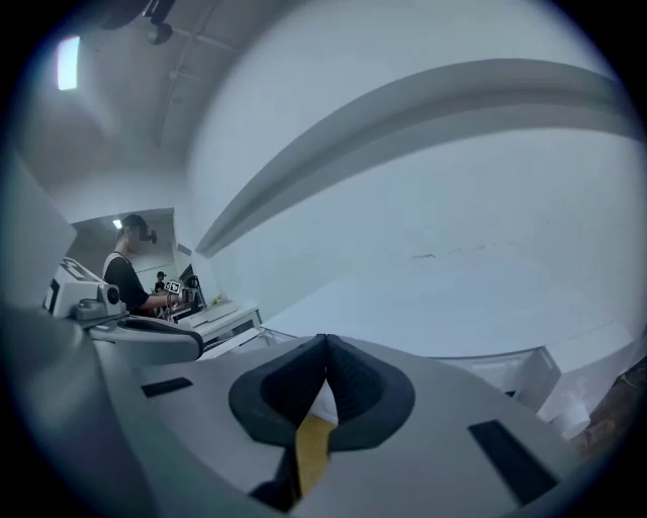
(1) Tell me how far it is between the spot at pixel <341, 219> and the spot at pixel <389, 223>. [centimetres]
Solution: Approx. 19cm.
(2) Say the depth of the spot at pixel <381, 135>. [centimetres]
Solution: Approx. 43cm.
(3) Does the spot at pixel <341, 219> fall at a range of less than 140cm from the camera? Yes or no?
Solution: Yes.
